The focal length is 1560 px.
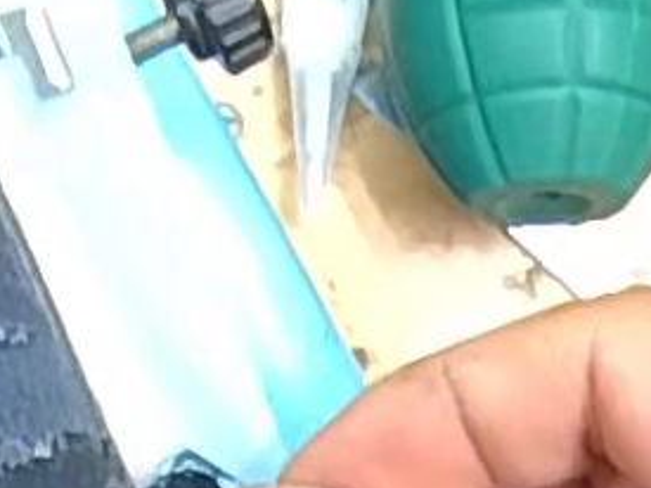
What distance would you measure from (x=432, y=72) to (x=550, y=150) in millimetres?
26

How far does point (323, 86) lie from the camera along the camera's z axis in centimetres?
32.1

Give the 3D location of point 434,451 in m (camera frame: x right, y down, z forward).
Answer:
(0.013, 0.024, 0.179)

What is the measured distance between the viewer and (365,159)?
33.2 centimetres

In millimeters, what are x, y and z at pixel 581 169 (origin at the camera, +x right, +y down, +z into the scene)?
(46, -13, 280)

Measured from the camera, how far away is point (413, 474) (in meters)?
0.18

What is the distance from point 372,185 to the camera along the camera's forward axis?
33.2 centimetres

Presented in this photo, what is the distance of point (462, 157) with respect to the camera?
28.4 cm

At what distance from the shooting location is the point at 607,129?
279 mm

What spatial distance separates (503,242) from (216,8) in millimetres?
143

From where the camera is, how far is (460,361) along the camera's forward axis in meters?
0.18

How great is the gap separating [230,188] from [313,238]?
74 millimetres

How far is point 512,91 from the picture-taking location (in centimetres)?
27.9

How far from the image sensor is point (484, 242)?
1.098ft

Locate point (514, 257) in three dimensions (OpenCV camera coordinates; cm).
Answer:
(4.1, 0.3, 33.5)
